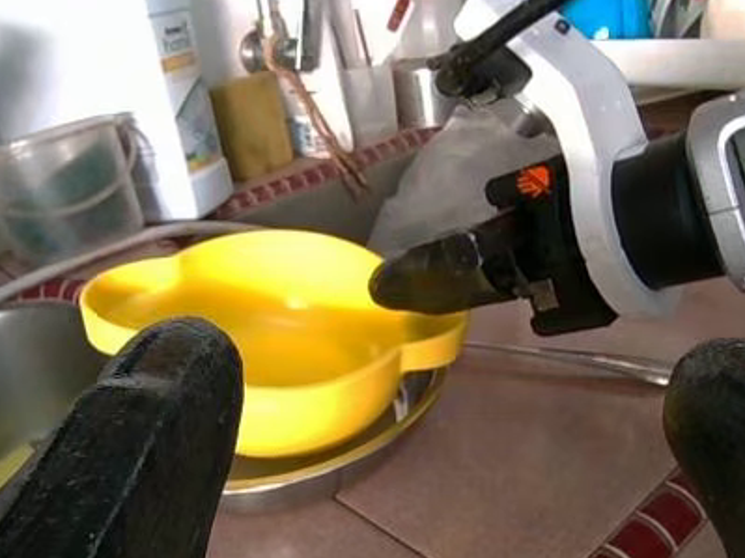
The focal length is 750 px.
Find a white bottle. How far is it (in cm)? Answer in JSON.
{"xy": [140, 28], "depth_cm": 56.3}
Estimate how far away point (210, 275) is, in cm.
33.5
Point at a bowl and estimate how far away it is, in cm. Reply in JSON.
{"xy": [327, 355], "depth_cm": 32.7}
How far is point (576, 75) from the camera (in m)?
0.24
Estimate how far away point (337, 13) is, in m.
0.78
